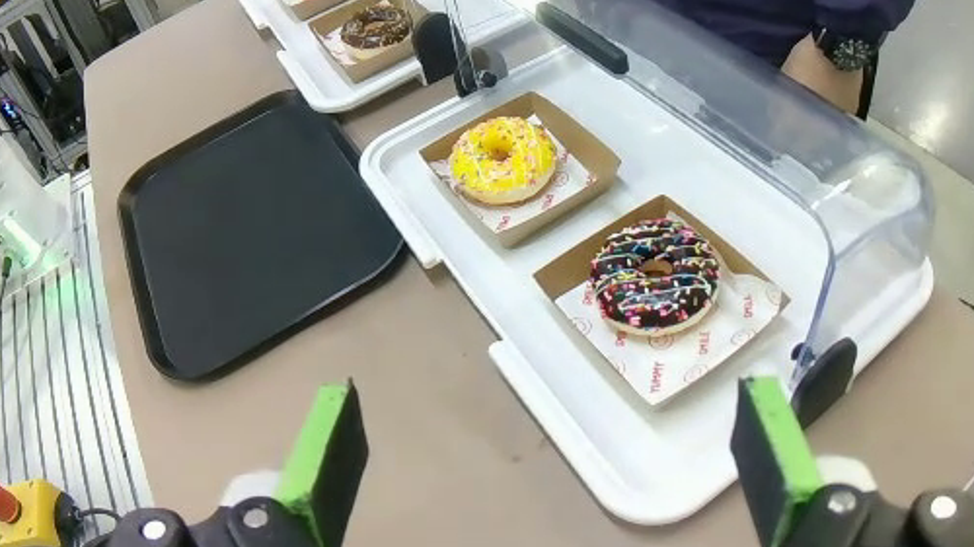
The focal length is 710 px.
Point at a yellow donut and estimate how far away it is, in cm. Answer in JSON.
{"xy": [505, 154], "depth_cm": 60.3}
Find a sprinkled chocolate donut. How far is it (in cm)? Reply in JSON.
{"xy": [661, 300], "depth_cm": 45.1}
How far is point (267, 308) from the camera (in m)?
0.59
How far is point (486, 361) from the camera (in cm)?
50.4
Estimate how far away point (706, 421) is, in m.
0.40
